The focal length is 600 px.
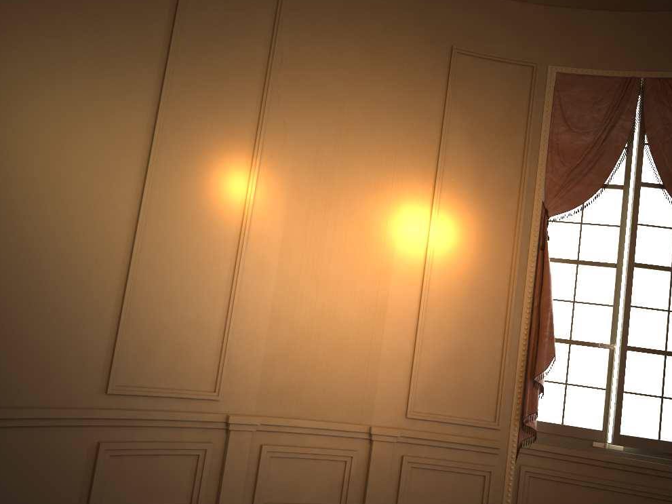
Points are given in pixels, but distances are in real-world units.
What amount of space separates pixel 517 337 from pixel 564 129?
1632 millimetres

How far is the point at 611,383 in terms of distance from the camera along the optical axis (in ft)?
14.3

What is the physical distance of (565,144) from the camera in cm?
455

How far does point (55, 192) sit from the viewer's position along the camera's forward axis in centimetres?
316

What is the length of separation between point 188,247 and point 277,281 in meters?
0.64

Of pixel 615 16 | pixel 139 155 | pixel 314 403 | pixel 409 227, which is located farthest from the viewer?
pixel 615 16

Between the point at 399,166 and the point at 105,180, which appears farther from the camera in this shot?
the point at 399,166

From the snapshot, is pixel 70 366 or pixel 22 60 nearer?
pixel 22 60

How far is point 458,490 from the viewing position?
418 centimetres

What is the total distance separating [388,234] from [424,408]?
128 cm

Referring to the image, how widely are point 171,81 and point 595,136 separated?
3.05 meters

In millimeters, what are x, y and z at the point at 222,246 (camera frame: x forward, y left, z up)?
(3833, 717, 32)

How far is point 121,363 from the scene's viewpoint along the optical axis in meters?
3.41

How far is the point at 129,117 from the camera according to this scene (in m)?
3.47

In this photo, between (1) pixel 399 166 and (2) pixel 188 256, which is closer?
(2) pixel 188 256

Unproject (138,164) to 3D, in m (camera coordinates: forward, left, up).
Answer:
(3.51, 1.12, 0.50)

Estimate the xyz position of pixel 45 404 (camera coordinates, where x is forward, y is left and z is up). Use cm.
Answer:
(311, 149, -78)

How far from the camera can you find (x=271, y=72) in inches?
161

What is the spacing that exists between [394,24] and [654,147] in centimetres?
214

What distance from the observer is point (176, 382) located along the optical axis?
362cm

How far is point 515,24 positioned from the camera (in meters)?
4.74

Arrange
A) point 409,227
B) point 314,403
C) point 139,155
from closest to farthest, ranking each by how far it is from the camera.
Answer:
1. point 139,155
2. point 314,403
3. point 409,227

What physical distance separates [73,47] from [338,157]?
1779mm
